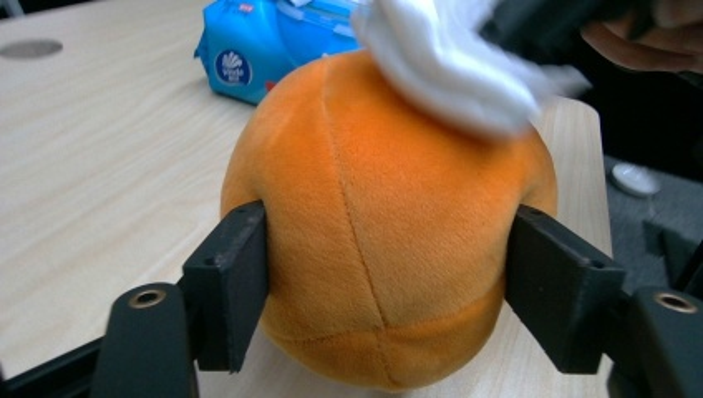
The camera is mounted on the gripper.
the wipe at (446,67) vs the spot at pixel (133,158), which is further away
The spot at pixel (133,158)

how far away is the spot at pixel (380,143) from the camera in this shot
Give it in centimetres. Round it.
7 centimetres

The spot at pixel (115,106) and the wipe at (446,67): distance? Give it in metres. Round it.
0.30 metres

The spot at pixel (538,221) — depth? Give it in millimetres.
81 millimetres

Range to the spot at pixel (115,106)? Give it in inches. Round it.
11 inches

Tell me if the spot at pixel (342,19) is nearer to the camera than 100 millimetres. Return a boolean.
False

